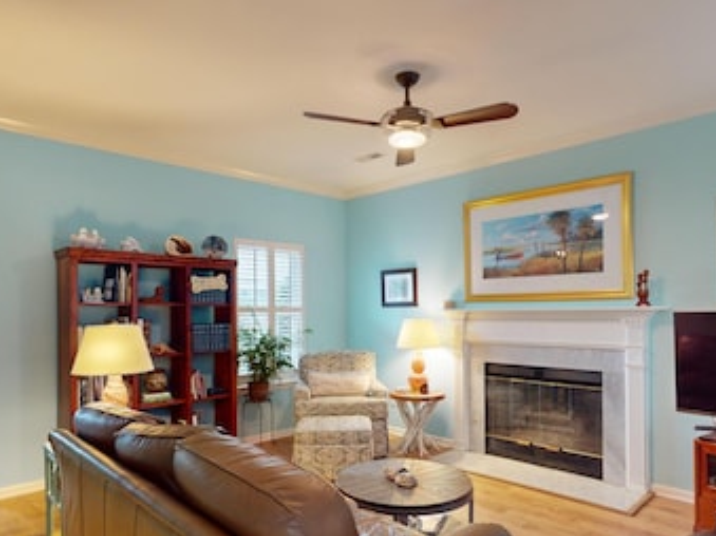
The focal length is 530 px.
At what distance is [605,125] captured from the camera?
4078 millimetres

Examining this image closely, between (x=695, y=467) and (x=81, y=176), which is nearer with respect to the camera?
(x=695, y=467)

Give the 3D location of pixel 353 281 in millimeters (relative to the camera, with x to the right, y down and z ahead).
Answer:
(-53, 176, 6131)

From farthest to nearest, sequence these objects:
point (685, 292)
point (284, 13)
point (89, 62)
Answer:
1. point (685, 292)
2. point (89, 62)
3. point (284, 13)

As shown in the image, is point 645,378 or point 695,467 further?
point 645,378

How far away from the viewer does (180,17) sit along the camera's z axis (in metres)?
2.64

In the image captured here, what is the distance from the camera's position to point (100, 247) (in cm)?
408

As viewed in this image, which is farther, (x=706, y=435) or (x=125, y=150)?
(x=125, y=150)

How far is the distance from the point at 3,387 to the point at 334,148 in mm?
3128

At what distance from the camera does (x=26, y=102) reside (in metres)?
3.60

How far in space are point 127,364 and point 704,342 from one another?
11.5 feet

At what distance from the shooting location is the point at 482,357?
4.80 m

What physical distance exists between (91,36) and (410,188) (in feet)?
11.1

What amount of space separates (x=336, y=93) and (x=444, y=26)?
0.96 meters

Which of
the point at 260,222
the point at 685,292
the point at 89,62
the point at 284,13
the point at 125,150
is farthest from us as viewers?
the point at 260,222

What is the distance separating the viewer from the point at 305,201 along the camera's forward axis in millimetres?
5906

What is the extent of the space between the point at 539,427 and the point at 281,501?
12.0 ft

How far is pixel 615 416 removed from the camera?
3915 millimetres

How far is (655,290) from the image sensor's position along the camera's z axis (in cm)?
383

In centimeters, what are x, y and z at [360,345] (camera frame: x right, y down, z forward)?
(2, 89, 598)

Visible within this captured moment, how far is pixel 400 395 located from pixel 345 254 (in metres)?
2.09

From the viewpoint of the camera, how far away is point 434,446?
4952 millimetres

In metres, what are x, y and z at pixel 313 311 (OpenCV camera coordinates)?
(-0.49, 0.49, 5.87)
